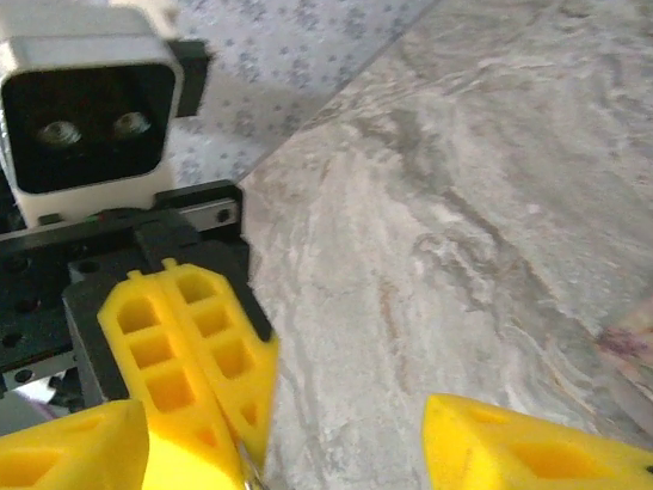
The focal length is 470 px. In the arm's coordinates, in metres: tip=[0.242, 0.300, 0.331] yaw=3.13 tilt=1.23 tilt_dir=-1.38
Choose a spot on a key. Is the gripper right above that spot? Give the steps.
Key: at (257, 484)
Going straight down, the gripper lands: below the picture
Gap right in the picture ≈ -0.020 m
Gap up in the picture ≈ -0.004 m
Picture right, in the arm's axes = (cos(yaw), sin(yaw)) = (cos(3.13), sin(3.13)) = (-1.000, 0.012)
Picture up, in the arm's axes = (-sin(yaw), cos(yaw)) = (-0.012, -1.000)
Move = gap right * picture right + gap up * picture up = -0.020 * (-1.000, 0.012) + (-0.004) * (-0.012, -1.000) = (0.020, 0.004) m
New position = tip + move = (0.242, 0.300) + (0.020, 0.004) = (0.262, 0.304) m
Length of the move = sqrt(0.020^2 + 0.004^2) = 0.02040 m
Lined up (within 0.02 m)? 0.02040 >= 0.02, so no
